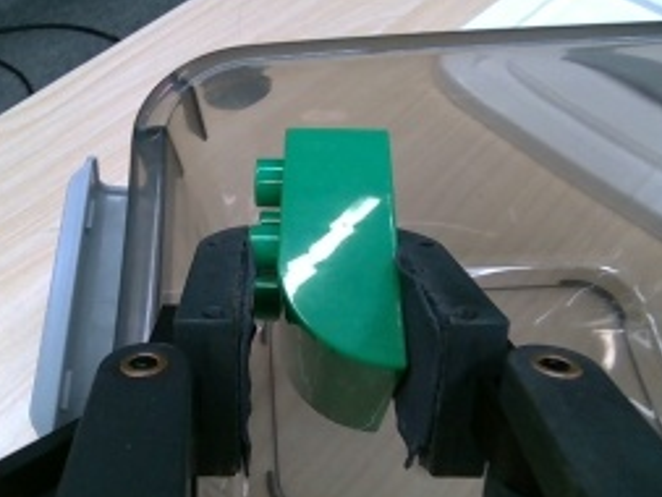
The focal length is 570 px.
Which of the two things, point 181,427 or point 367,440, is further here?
point 367,440

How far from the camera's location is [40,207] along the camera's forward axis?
0.977 feet

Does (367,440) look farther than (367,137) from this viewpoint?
Yes

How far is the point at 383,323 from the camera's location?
0.308ft

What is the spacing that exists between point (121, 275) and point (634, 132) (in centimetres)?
20.1

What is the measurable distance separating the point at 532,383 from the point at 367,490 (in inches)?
7.36

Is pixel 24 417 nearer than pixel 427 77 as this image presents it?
No

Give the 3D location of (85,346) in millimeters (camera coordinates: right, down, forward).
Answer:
(-62, 25, 138)

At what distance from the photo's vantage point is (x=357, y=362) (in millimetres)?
90

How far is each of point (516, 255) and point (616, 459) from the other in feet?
0.824

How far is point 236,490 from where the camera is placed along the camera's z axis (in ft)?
0.764

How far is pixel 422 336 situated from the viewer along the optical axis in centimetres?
8.4

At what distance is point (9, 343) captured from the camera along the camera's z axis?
25.7cm

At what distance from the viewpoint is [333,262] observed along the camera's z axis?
0.102 metres

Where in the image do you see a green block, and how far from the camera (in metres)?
[341, 260], 0.103 metres

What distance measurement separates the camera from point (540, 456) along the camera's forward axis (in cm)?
6.3

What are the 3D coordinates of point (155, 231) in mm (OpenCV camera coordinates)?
(-47, -5, 148)
